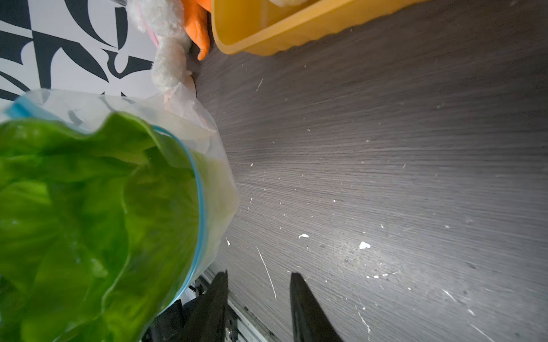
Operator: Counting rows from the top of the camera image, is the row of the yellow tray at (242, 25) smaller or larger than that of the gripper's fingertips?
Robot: The row number is smaller for the yellow tray at (242, 25).
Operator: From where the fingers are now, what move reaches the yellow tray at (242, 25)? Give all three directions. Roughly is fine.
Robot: Roughly 3cm to the left, 14cm up and 24cm forward.
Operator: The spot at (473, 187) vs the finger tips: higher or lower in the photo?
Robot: In the photo, the spot at (473, 187) appears higher than the finger tips.
